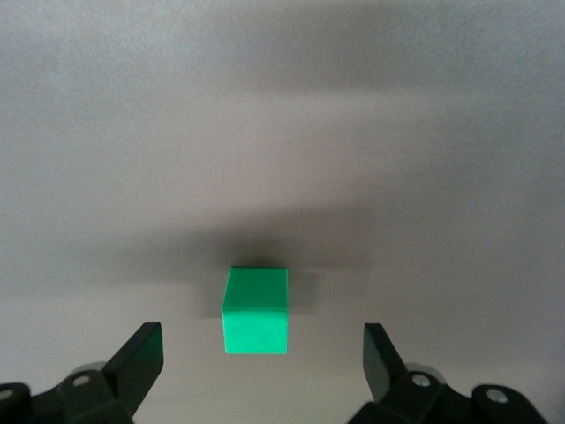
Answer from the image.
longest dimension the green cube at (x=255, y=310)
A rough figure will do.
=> 0.05 m.
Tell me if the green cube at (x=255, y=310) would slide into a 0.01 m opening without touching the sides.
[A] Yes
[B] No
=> [B] No
